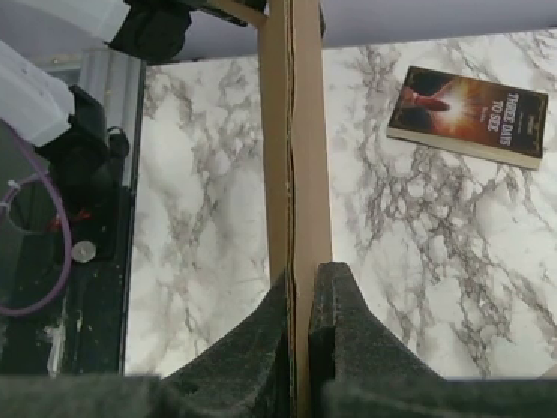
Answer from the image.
Which has the larger distance to the camera, the spot at (x=481, y=170) or the spot at (x=125, y=9)? The spot at (x=481, y=170)
Distance of the spot at (x=225, y=316) from the lens? 672 mm
Let me know the depth of the spot at (x=554, y=80). 847 mm
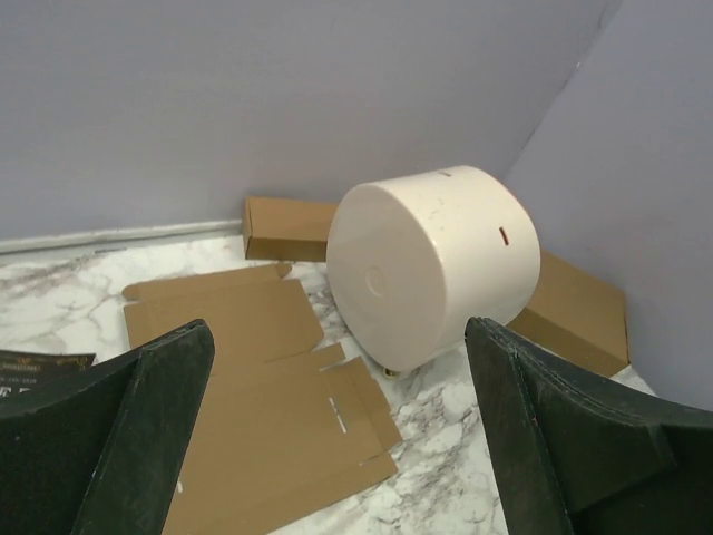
Which has the larger distance to the camera, the spot at (x=398, y=201) or the spot at (x=99, y=276)? The spot at (x=99, y=276)
Distance of the spot at (x=371, y=21) from the lens? 578 mm
Let me know the depth of the spot at (x=422, y=454). 559 mm
